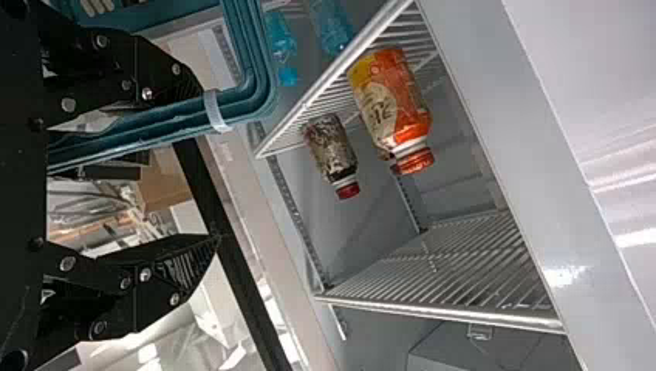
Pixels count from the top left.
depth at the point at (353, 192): 539 mm
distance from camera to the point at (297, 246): 641 mm
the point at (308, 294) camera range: 627 mm
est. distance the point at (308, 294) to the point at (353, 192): 227 mm
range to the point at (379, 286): 518 mm
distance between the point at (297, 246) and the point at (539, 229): 496 mm
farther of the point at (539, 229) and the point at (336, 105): The point at (336, 105)
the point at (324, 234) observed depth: 674 mm
